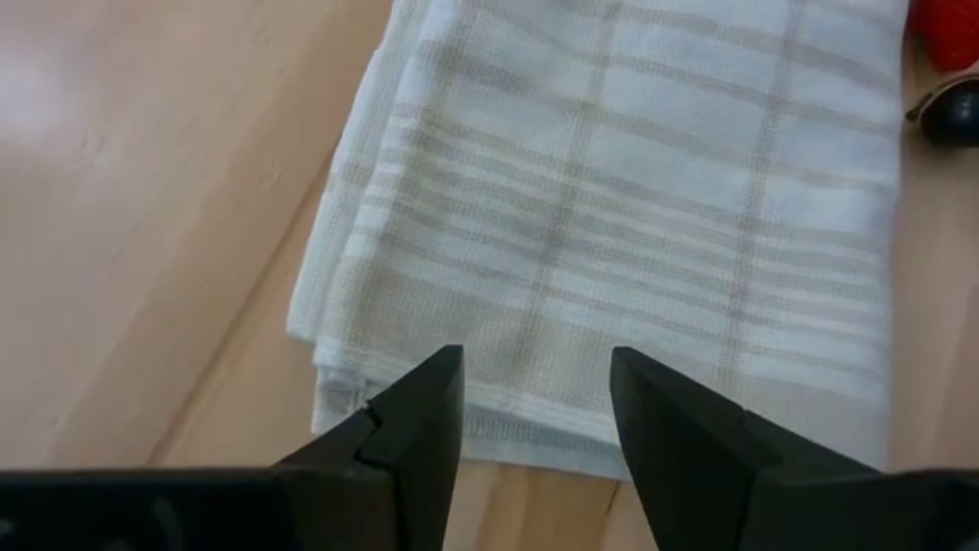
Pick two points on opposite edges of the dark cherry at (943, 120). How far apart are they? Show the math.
Real span: about 2.2 cm
Edges: (943, 86), (943, 146)
Apparent span = 146 - 86 = 60 px
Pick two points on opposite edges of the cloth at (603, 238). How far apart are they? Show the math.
Real span: about 18.6 cm
Edges: (309, 238), (889, 238)
Apparent span = 889 - 309 = 580 px
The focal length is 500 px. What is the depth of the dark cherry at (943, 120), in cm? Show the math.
Distance = focal length * real span / apparent span = 500 * 2.2 / 60 = 18.3 cm
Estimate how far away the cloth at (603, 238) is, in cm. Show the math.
Distance = focal length * real span / apparent span = 500 * 18.6 / 580 = 16.0 cm
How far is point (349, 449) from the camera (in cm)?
6.2
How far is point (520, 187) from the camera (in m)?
0.16
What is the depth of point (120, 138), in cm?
18.2
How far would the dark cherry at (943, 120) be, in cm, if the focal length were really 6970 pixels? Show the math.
Distance = focal length * real span / apparent span = 6970 * 2.2 / 60 = 255.6 cm
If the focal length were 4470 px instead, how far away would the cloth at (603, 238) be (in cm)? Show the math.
Distance = focal length * real span / apparent span = 4470 * 18.6 / 580 = 143.3 cm
